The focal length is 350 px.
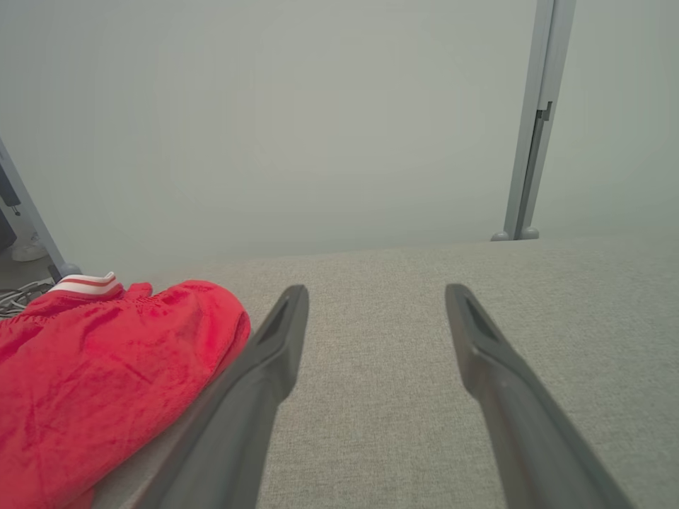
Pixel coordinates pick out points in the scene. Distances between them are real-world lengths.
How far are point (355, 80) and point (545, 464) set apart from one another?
2.156 feet

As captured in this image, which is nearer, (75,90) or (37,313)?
(37,313)

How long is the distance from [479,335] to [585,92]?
75.1 centimetres

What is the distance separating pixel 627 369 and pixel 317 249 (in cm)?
61.2

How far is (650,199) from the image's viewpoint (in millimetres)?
685

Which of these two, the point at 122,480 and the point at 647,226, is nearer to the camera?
the point at 122,480

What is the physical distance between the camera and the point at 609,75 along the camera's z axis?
584mm

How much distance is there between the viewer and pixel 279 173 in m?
0.70

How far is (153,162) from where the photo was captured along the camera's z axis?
0.70m

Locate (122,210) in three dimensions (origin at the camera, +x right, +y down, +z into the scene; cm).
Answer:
(-42.8, -8.8, 74.7)

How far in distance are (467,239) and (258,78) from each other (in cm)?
51.3

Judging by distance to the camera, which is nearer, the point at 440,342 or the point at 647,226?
the point at 440,342

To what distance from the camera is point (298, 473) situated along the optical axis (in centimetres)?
20.6

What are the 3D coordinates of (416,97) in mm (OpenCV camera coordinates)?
(139, -283, 622)

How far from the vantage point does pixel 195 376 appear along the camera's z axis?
24.2 centimetres

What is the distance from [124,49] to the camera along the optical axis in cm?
60.7

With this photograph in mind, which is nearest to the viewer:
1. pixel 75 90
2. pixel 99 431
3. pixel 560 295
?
pixel 99 431

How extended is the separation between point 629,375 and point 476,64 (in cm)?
56.1

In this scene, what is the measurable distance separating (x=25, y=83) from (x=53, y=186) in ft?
0.60

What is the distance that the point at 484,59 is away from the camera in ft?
1.92

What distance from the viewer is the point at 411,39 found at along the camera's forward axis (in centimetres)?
58.0

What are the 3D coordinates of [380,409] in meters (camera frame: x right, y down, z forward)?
(0.028, 0.107, 0.234)

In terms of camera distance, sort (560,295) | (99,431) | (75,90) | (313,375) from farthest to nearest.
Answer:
(75,90), (560,295), (313,375), (99,431)
